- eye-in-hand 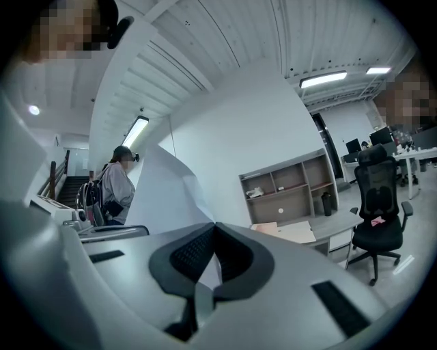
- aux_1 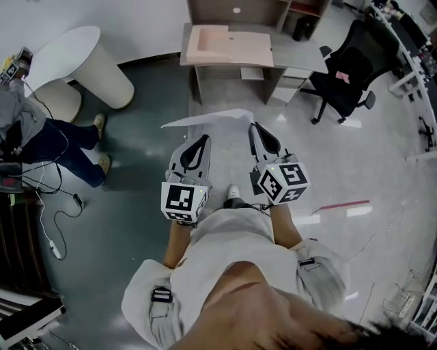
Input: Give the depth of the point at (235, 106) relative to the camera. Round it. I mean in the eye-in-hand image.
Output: Approx. 1.2 m.
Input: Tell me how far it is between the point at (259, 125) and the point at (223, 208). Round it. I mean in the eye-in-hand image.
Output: Approx. 1.1 m.
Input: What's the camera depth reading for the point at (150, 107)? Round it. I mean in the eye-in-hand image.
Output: Approx. 1.5 m.
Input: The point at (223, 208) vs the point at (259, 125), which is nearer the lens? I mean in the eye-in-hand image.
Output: The point at (259, 125).
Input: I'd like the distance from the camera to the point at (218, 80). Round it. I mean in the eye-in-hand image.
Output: Approx. 1.3 m.
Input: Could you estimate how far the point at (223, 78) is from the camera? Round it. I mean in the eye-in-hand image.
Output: Approx. 1.3 m.
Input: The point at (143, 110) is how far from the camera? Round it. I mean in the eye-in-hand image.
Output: Approx. 1.5 m.
